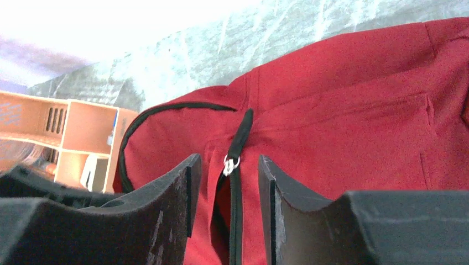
Straight-line range from the fingertips to the bag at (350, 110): 9.8 cm.
The side of the gripper that the zipper at (191, 105) is on is the left.
In the gripper's forward direction, the gap from the tips to the zipper at (191, 105) measures 11.1 cm.
